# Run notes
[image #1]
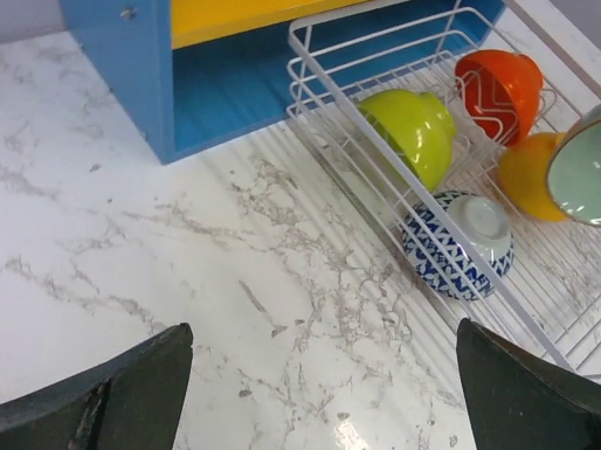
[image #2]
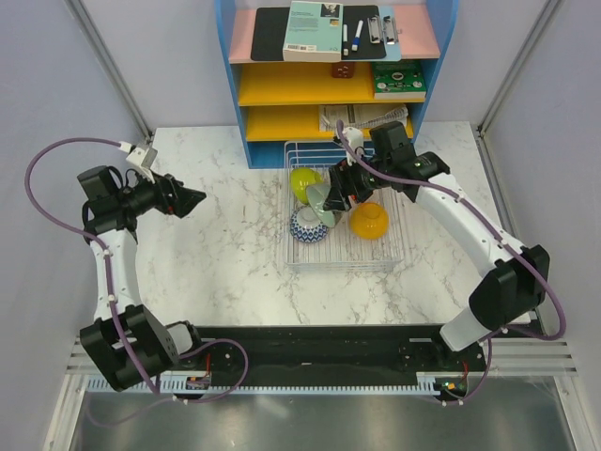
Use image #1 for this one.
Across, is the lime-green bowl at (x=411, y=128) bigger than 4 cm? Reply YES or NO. YES
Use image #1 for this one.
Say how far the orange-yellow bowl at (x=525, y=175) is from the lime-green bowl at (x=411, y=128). 18.4 cm
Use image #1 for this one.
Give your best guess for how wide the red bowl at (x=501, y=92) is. 9.0 cm
